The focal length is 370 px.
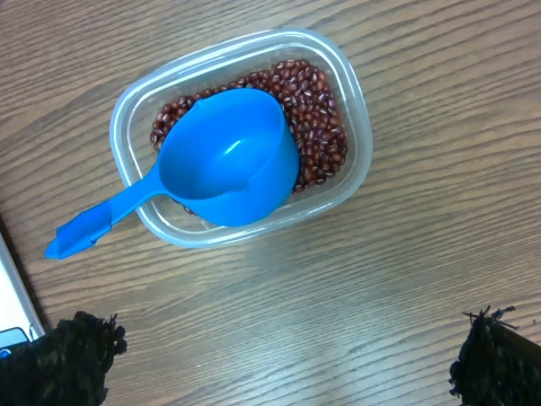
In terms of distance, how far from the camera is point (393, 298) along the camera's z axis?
0.32 meters

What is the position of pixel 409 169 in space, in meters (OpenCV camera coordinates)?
(0.116, -0.028, 0.296)

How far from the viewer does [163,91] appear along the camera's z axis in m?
0.24

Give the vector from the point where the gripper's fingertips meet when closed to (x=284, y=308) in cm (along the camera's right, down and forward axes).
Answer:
(0.8, 6.0, 23.2)

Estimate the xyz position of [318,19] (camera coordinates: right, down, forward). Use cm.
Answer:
(3.8, -14.2, 28.0)

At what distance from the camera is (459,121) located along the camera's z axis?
286mm

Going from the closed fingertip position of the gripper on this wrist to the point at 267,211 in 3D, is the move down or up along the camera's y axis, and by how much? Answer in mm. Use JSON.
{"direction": "up", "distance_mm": 29}

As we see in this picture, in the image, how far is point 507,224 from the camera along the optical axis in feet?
0.98

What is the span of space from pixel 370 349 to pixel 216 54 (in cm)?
27.6

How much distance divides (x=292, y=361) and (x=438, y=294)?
145 millimetres

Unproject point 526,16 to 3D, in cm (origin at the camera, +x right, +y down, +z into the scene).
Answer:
(19.8, -14.4, 26.7)

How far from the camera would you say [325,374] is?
33.6 centimetres

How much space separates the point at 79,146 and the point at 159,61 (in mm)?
98

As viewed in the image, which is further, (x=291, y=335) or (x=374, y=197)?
(x=291, y=335)

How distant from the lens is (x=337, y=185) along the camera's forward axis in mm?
237

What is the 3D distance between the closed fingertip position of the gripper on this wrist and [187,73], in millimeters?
188

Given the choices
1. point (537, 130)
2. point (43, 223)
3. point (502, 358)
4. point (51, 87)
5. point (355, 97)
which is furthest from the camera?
point (43, 223)

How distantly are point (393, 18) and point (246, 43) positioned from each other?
0.424 feet

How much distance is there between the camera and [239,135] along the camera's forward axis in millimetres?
265

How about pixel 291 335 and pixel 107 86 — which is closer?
pixel 107 86

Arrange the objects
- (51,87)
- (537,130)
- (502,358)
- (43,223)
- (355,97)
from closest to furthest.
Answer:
(502,358) < (355,97) < (537,130) < (51,87) < (43,223)

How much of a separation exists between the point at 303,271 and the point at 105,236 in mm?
176

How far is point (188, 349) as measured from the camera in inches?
13.43

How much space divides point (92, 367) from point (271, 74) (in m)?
0.21

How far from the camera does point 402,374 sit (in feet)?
1.08

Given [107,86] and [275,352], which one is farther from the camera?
[275,352]

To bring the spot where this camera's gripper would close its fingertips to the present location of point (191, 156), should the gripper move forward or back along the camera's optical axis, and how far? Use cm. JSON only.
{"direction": "forward", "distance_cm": 15.7}
